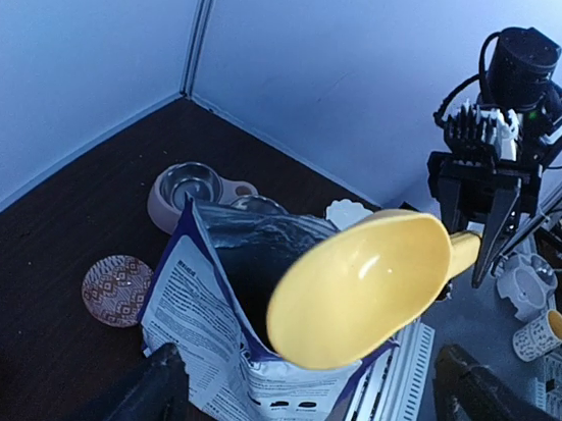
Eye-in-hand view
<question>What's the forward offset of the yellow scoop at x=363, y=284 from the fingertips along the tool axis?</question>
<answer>6.0 cm</answer>
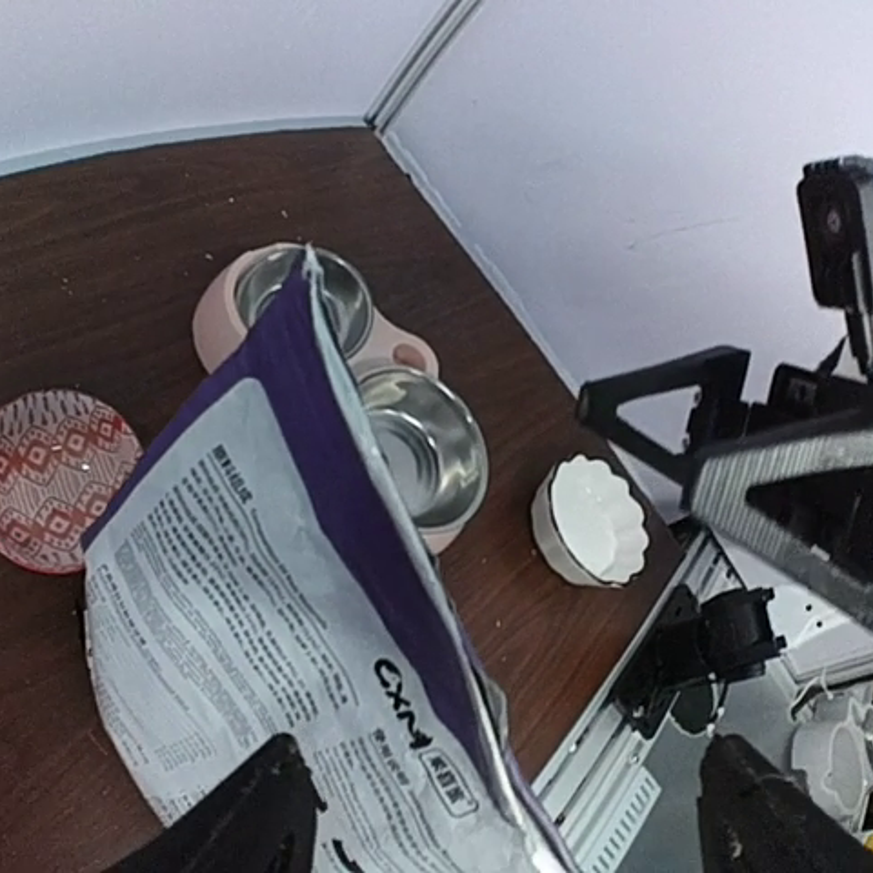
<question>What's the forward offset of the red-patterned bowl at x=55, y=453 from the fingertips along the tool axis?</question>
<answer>23.6 cm</answer>
